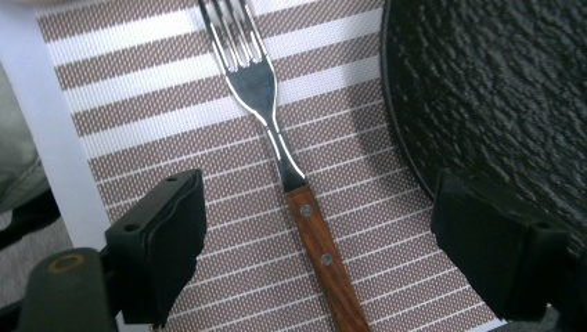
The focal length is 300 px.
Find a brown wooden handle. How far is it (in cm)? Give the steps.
Position in the image: (345, 307)
Edges: (312, 267), (339, 256)
Size in the image = √((339 − 312)² + (267 − 256)²) = 29 px
Physical size ≈ 1.5 cm
Distance = focal length × physical size ÷ size in the image = 300 × 1.5 ÷ 29 = 15.5 cm
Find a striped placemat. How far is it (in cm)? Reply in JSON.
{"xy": [162, 121], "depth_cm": 14.6}
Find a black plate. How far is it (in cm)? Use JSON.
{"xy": [483, 58], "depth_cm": 15.4}
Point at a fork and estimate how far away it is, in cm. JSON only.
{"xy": [242, 60], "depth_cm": 14.7}
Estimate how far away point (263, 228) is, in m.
0.156
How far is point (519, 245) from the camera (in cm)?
6.3
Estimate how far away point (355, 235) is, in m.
0.163
